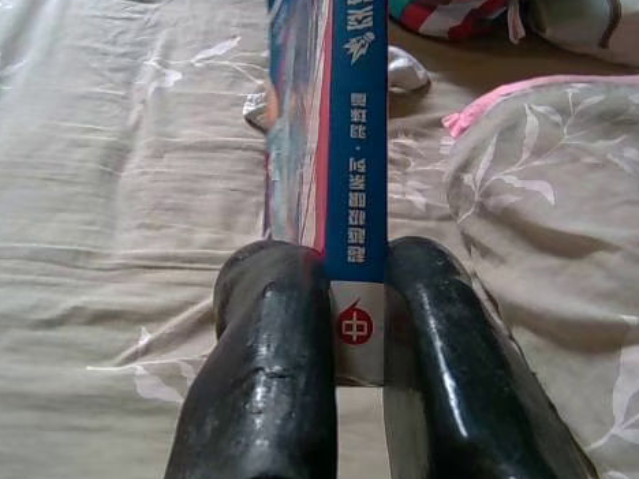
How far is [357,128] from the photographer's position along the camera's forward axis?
95mm

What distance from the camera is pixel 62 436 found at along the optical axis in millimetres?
350

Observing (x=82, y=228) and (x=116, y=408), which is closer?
(x=116, y=408)

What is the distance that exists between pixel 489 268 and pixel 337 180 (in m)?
0.374

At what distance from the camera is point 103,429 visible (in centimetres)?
35.4

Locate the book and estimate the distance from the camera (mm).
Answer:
(346, 138), 95 mm

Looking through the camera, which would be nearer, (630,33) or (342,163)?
(342,163)

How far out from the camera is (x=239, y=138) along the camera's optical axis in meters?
0.555

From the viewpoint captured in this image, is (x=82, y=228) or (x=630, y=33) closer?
(x=82, y=228)

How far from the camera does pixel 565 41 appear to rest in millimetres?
672

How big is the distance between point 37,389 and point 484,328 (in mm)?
379

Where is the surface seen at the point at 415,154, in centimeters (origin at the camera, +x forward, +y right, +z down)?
(56.3, 9.8, -8.7)

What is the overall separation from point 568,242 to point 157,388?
0.301 meters

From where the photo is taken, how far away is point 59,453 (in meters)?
0.342

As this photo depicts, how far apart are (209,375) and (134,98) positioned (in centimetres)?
57.2

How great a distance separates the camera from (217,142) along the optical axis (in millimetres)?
548

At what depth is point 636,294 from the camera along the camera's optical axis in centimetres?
33.4

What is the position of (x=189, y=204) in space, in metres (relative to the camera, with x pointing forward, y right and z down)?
(0.492, -0.118, -0.032)
